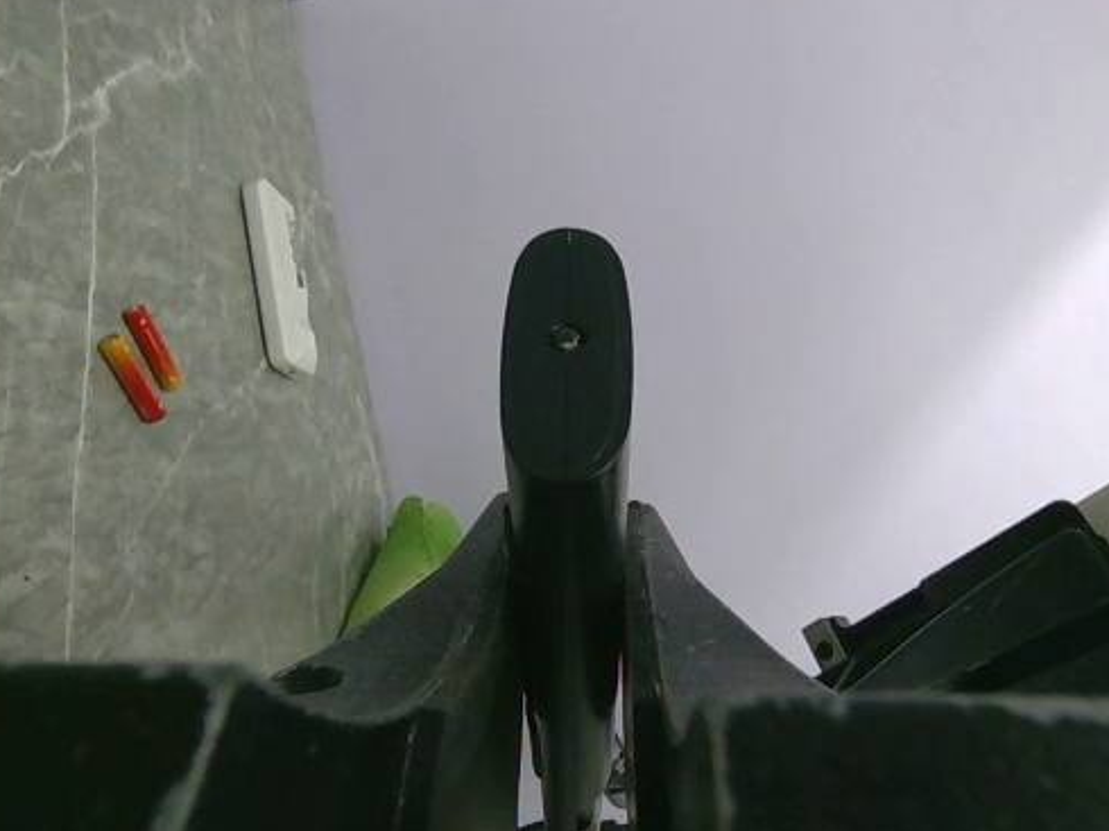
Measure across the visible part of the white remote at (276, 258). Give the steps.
Physical size ≈ 13.5 cm
Edges: (264, 179), (295, 373)
Apparent size = √((295 - 264)² + (373 - 179)²) = 196 px
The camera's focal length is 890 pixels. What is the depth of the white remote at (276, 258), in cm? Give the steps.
Depth = focal length × physical size / apparent size = 890 × 13.5 / 196 = 61.3 cm
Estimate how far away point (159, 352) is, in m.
0.42
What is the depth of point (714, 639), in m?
0.09
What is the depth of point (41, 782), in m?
0.03
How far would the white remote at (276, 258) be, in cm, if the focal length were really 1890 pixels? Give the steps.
Depth = focal length × physical size / apparent size = 1890 × 13.5 / 196 = 130.2 cm
